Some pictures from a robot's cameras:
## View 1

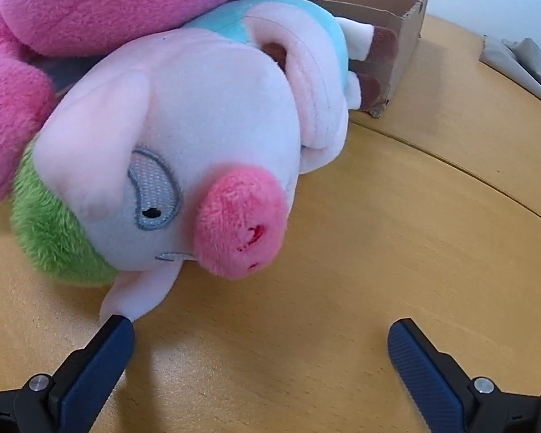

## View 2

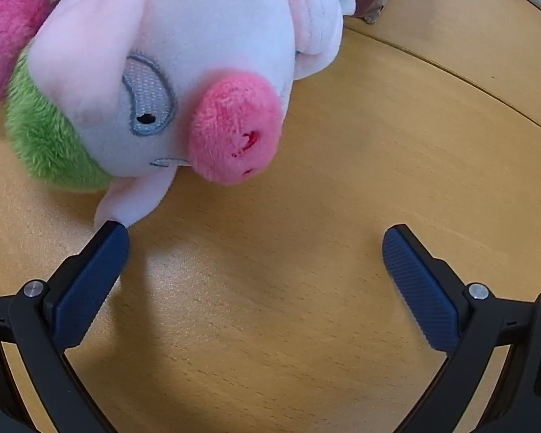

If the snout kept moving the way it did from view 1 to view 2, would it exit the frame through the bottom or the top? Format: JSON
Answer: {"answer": "the top"}
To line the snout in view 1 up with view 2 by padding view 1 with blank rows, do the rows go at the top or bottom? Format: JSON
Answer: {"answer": "bottom"}
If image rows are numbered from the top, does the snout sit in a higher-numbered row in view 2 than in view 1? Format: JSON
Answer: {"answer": "no"}
